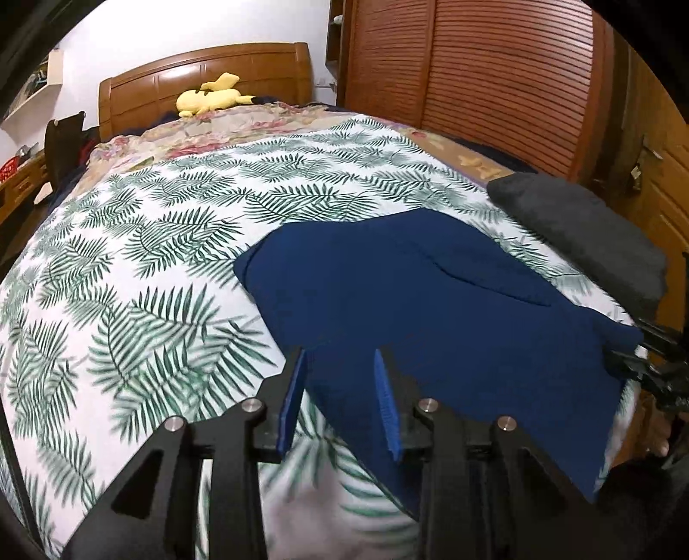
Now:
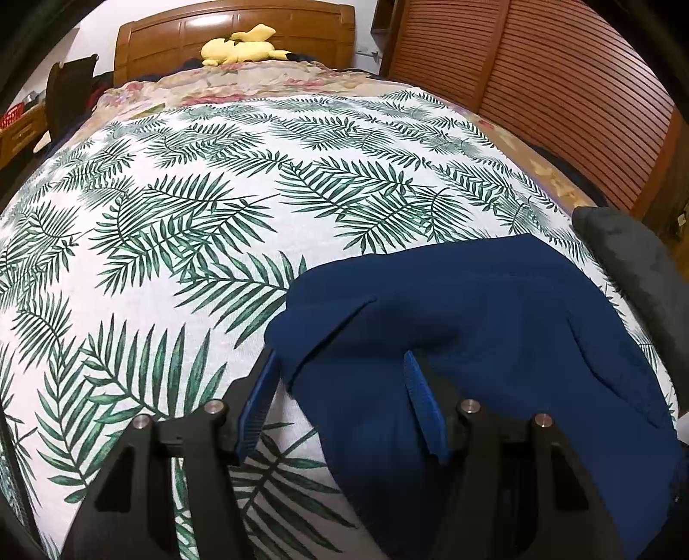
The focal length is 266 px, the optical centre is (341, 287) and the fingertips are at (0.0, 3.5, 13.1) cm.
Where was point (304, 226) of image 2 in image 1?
[261, 229]
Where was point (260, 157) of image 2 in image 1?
[233, 193]
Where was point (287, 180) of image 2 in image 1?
[250, 205]
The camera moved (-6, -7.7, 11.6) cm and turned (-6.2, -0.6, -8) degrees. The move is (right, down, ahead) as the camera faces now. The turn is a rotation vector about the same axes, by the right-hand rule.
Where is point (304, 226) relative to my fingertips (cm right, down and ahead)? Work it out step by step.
Match in image 1: (261, 229)
Lens distortion: too large to triangulate
Depth by eye: about 20.9 cm
Right of the camera = (x - centre x) * depth / focal length = (304 - 341) * 20.9 / 266 = -2.9 cm
Down from the camera = (y - centre y) * depth / focal length = (226 - 287) * 20.9 / 266 = -4.8 cm
Offset = (right, down, depth) - fingertips = (-2.9, -4.8, 20.9) - (0.0, 3.5, 13.1) = (-2.9, -8.3, 7.8) cm
If I closed now, would that point be between the fingertips? no
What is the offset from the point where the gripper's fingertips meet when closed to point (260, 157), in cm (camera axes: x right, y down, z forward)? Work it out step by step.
Match in image 1: (233, 193)
Lens distortion: too large to triangulate
Depth by eye: about 28.4 cm
Right of the camera: about -9.9 cm
Down from the camera: about -15.7 cm
Offset = (right, down, depth) - fingertips = (-9.9, -15.7, 28.4) - (0.0, 3.5, 13.1) = (-9.9, -19.2, 15.3) cm
If I closed now, would that point be between the fingertips? no
